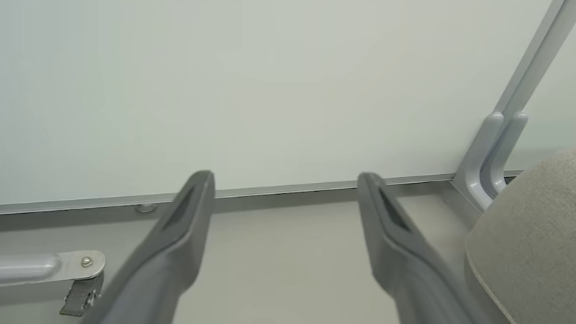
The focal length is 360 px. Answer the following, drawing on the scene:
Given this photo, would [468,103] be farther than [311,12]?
Yes

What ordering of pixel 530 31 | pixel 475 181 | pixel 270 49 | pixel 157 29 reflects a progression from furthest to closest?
pixel 475 181 → pixel 530 31 → pixel 270 49 → pixel 157 29

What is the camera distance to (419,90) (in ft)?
2.029

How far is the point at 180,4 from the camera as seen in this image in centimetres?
42.2

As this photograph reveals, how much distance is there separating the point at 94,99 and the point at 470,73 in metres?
0.600

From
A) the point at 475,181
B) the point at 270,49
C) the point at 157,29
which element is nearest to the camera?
the point at 157,29

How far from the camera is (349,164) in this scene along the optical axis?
0.678 metres

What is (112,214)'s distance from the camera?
63.5 cm

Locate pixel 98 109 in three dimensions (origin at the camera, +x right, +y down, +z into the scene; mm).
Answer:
(-253, -70, 469)

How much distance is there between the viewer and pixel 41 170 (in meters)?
0.497

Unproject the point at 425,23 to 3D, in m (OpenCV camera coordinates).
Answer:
(0.206, -0.208, 0.540)

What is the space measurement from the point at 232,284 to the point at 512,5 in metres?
0.627

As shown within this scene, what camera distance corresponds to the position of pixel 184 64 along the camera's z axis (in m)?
0.468

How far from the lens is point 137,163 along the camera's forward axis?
53.8 centimetres

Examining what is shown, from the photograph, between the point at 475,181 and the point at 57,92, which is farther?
the point at 475,181

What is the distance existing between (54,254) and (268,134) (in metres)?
0.347

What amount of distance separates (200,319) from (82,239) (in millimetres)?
247

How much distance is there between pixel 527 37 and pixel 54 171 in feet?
2.598

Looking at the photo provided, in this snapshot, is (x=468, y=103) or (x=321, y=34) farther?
(x=468, y=103)

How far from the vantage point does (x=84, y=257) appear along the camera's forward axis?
47.5 cm

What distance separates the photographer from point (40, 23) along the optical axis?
38.7 centimetres

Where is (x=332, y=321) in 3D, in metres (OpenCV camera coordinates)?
(0.069, 0.246, 0.551)

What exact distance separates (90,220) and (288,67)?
434mm
